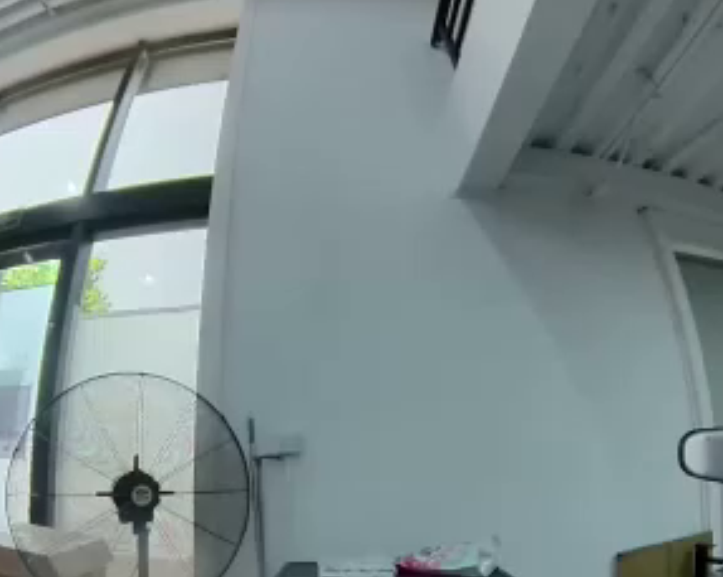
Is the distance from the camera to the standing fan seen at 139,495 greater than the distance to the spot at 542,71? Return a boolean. false
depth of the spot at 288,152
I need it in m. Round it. 2.08 meters
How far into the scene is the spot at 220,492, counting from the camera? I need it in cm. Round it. 123 centimeters
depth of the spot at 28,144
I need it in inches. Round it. 101 inches
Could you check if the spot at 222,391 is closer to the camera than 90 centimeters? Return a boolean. false
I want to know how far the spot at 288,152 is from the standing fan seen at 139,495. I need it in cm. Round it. 181 centimeters
